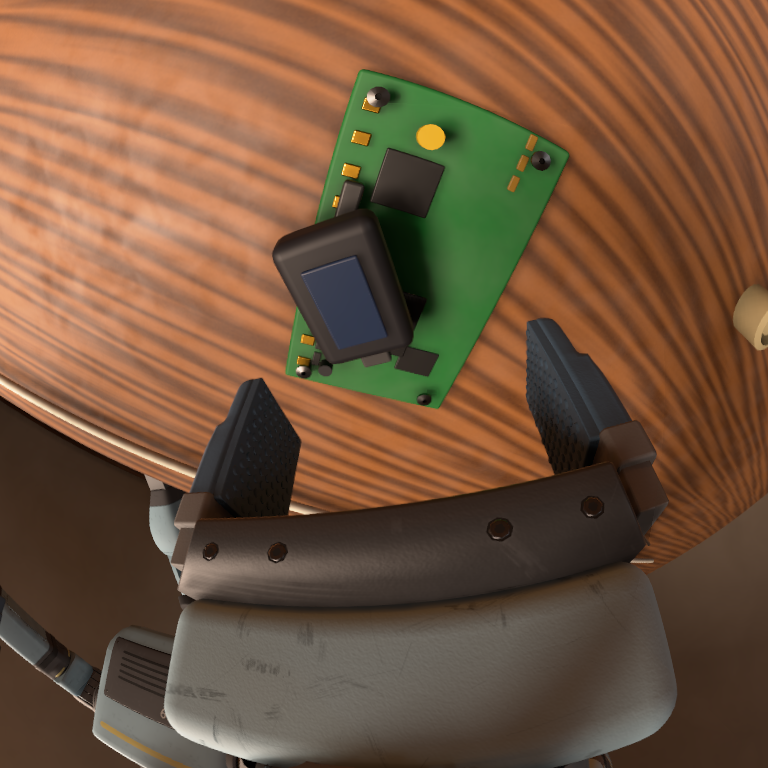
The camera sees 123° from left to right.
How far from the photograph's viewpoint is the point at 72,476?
1.48 meters

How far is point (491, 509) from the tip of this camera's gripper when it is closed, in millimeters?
75

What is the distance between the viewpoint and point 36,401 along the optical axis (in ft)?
0.90

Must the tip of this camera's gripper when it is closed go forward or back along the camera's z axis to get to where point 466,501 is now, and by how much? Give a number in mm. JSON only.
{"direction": "back", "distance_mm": 68}

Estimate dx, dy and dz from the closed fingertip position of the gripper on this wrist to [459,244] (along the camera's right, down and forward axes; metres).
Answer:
(0.040, -0.087, 0.073)

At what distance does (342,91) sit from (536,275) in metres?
0.17

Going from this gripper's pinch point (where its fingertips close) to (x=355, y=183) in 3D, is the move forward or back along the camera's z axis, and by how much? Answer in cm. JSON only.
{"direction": "forward", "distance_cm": 4.2}

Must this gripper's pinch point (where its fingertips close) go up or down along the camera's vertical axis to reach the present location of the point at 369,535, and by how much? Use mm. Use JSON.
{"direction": "down", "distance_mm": 27}

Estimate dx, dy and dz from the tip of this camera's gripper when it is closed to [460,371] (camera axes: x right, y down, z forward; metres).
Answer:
(0.054, -0.011, 0.146)

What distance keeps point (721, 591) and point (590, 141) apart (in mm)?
2263

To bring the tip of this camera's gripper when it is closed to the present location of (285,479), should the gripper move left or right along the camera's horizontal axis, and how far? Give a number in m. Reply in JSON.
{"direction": "left", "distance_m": 0.043}

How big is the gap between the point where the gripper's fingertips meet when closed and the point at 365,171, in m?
0.13

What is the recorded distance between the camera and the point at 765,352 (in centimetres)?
25.4

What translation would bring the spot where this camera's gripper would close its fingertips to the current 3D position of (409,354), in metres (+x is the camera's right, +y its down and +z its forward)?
(0.012, -0.023, 0.125)

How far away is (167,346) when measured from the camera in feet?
0.84

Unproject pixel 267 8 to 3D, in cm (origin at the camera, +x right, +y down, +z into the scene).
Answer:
(-6.3, -20.4, 10.9)

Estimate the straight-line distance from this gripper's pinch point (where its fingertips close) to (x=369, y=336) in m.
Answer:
0.08

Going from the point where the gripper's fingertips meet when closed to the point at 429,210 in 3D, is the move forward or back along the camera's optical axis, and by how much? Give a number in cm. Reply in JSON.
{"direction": "forward", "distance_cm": 5.9}

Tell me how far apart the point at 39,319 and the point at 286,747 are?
394 mm

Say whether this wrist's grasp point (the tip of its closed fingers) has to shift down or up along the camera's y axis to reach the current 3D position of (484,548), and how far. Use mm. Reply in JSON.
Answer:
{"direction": "down", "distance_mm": 27}
